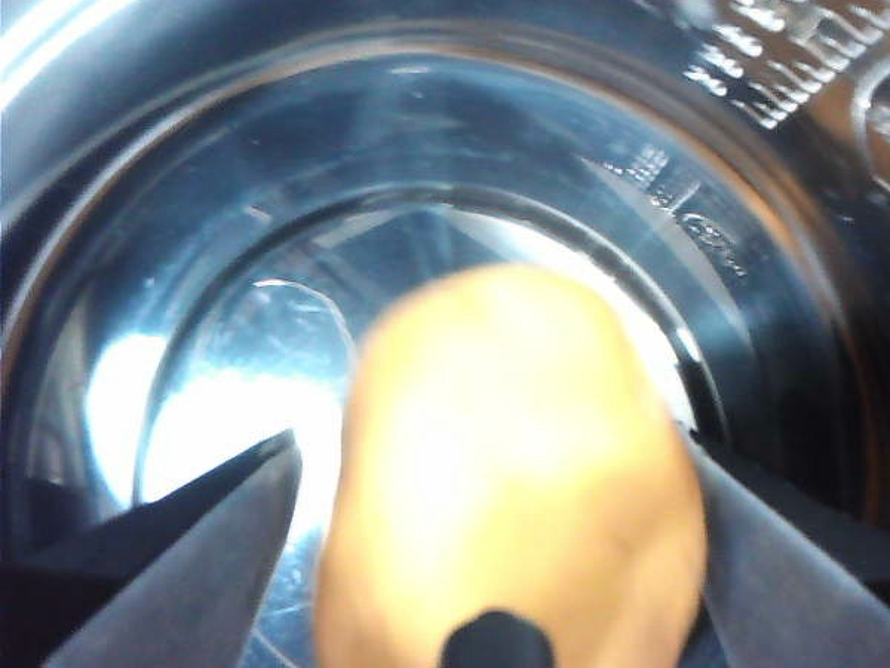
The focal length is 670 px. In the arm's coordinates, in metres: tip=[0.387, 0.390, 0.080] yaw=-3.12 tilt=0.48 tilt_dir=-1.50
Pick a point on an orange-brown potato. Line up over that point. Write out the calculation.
Orange-brown potato: pixel (512, 459)
Going straight down, the gripper lands at: (485, 438)
Gap right in the picture: about 0.004 m
Gap up in the picture: about 0.002 m
Picture right, in the arm's axes = (cos(yaw), sin(yaw)) = (cos(-3.12), sin(-3.12)) = (-1.000, -0.022)
Picture up, in the arm's axes = (-sin(yaw), cos(yaw)) = (0.022, -1.000)
Move = gap right * picture right + gap up * picture up = 0.004 * (-1.000, -0.022) + 0.002 * (0.022, -1.000) = (-0.004, -0.002) m
New position = tip + move = (0.387, 0.390) + (-0.004, -0.002) = (0.383, 0.388) m
Distance to move = sqrt((-0.004)^2 + (-0.002)^2) = 0.004 m
Lined up before moving (within 0.02 m)? 0.004 < 0.02, so yes
